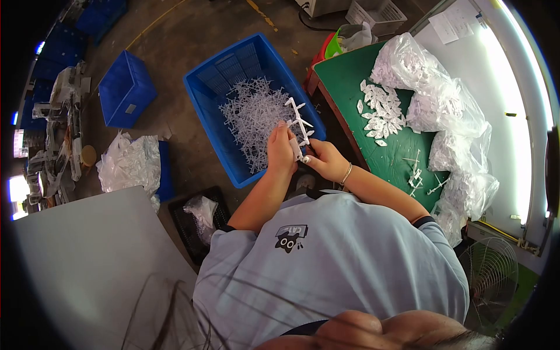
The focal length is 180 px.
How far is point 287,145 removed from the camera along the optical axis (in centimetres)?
36.8

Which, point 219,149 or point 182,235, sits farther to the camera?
point 182,235

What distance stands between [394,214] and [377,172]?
17.67 inches

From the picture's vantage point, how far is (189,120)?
1.410 m

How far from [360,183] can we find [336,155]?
80 millimetres

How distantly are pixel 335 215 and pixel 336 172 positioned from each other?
0.126 meters

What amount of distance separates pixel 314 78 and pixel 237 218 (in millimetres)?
636

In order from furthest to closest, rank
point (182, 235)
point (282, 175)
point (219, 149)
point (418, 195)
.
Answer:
point (182, 235)
point (219, 149)
point (418, 195)
point (282, 175)

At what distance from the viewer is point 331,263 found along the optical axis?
205 mm

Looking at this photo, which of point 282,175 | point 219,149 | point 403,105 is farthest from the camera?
point 219,149

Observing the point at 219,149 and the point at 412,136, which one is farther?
the point at 219,149

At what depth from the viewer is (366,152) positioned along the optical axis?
64.2 centimetres

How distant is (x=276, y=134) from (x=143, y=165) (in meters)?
1.249

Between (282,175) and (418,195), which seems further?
(418,195)

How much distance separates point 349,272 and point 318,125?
820 mm

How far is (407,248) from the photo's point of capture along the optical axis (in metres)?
0.195

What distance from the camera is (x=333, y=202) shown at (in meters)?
0.300

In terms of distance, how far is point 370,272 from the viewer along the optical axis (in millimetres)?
184

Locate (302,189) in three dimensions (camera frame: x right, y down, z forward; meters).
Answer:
(0.126, 0.141, 1.366)

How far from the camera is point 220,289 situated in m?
0.196

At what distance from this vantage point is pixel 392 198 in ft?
1.078

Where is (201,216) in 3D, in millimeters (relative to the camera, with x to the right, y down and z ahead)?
(-604, 326, 1153)

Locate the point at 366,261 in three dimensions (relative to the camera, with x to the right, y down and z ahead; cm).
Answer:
(10.6, 11.8, 19.7)
